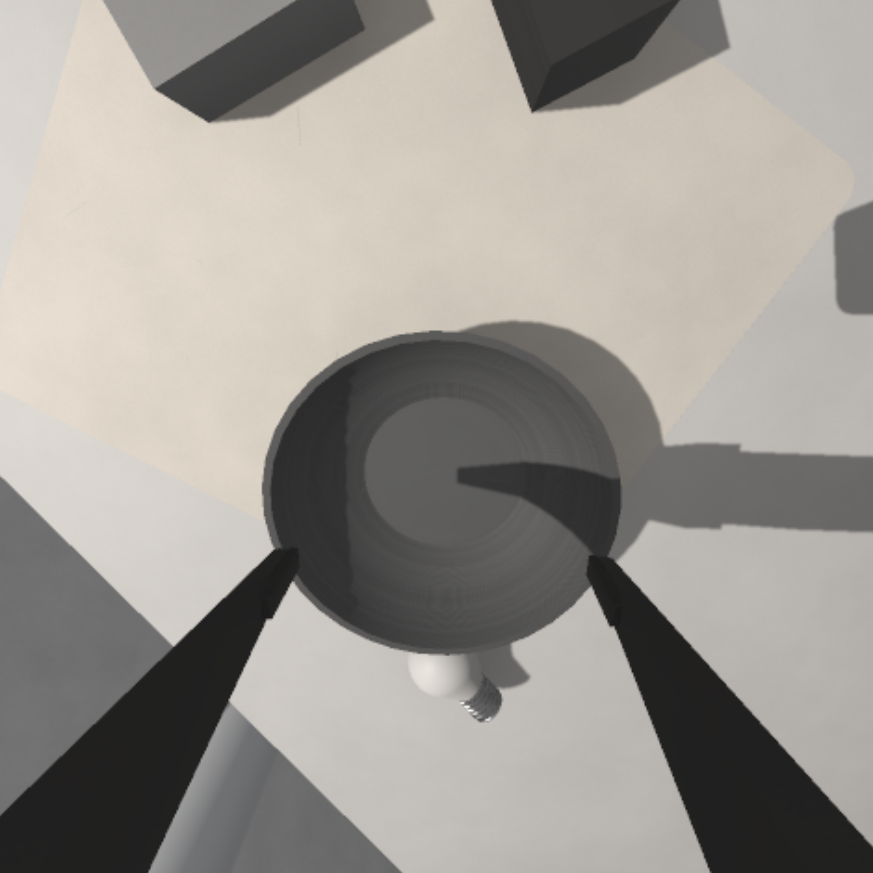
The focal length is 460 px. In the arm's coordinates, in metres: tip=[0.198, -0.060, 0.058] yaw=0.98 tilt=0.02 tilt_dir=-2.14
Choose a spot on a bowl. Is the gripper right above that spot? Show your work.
Bowl: pixel (441, 493)
Where the gripper would land: (450, 472)
Error right in the image ≈ -0.004 m
Error up in the image ≈ -0.010 m
Image right, in the arm's axes = (cos(yaw), sin(yaw)) = (cos(0.98), sin(0.98)) = (0.557, 0.830)
Image up, in the arm's axes = (-sin(yaw), cos(yaw)) = (-0.830, 0.557)
Move = error right × image right + error up × image up = -0.004 × (0.557, 0.830) + (-0.010) × (-0.830, 0.557) = (0.006, -0.009) m
Goal = tip + move = (0.198, -0.060) + (0.006, -0.009) = (0.204, -0.069) m
Length of the move = √(0.006² + (-0.009)²) = 0.011 m
Lined up (within 0.02 m)? 0.011 < 0.02, so yes
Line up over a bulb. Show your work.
Bulb: pixel (457, 682)
Where the gripper would land: (450, 472)
Error right in the image ≈ 0.007 m
Error up in the image ≈ -0.087 m
Image right, in the arm's axes = (cos(yaw), sin(yaw)) = (cos(0.98), sin(0.98)) = (0.557, 0.830)
Image up, in the arm's axes = (-sin(yaw), cos(yaw)) = (-0.830, 0.557)
Move = error right × image right + error up × image up = 0.007 × (0.557, 0.830) + (-0.087) × (-0.830, 0.557) = (0.076, -0.043) m
Goal = tip + move = (0.198, -0.060) + (0.076, -0.043) = (0.274, -0.103) m
Length of the move = √(0.076² + (-0.043)²) = 0.087 m
Lined up to begin with (within 0.02 m)? 0.087 ≥ 0.02, so no
